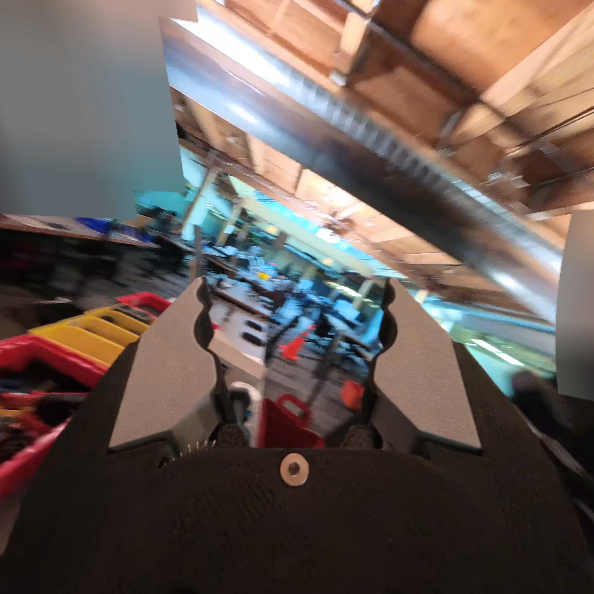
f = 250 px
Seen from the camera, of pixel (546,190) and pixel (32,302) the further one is pixel (546,190).
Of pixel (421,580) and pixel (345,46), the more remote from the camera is pixel (345,46).
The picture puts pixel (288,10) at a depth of 2.26 m.
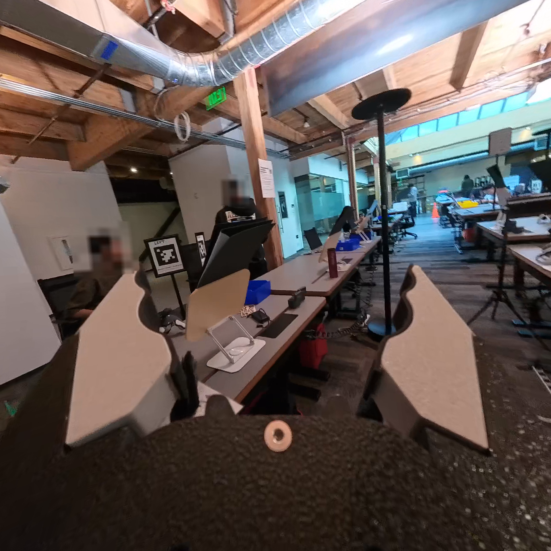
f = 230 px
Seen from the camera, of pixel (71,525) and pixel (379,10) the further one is pixel (379,10).
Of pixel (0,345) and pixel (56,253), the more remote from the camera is pixel (56,253).
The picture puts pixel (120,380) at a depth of 0.06 m.
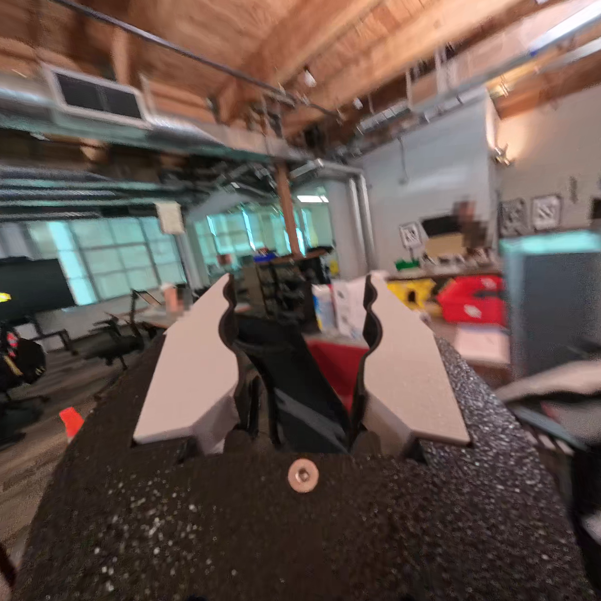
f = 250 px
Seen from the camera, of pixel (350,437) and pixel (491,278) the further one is pixel (491,278).
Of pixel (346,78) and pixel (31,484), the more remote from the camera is pixel (346,78).
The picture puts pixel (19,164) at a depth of 3.51 m.
